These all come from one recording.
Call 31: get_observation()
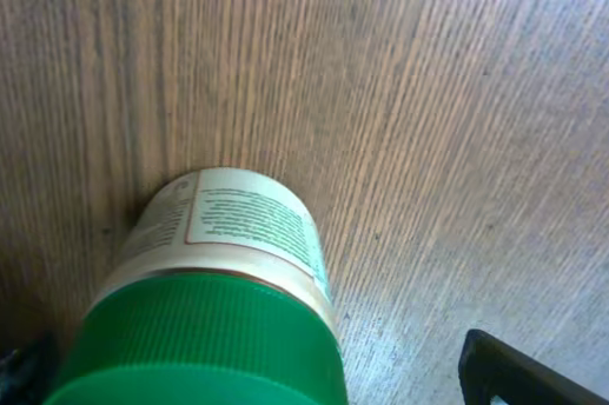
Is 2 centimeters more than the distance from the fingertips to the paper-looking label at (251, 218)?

no

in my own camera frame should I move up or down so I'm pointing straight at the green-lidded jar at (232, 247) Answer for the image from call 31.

up

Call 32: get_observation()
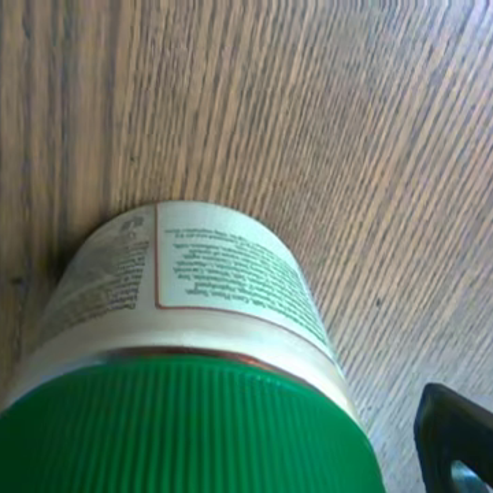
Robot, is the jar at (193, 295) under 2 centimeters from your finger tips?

no

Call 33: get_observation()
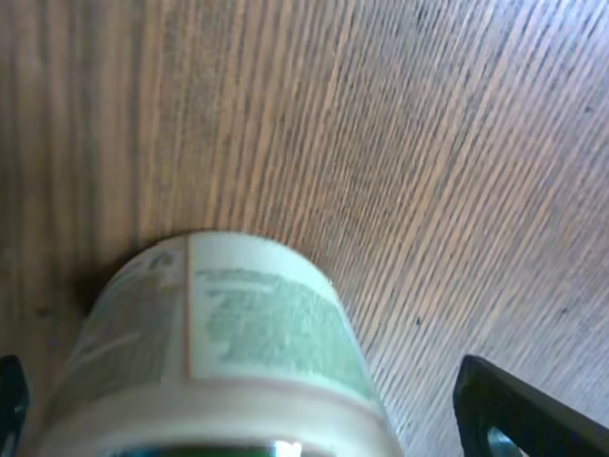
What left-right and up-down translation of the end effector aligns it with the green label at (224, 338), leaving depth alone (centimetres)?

left: 0.3 centimeters, up: 2.9 centimeters

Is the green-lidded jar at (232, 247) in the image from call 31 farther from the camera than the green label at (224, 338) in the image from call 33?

yes

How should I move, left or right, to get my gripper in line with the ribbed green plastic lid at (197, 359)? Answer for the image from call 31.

left

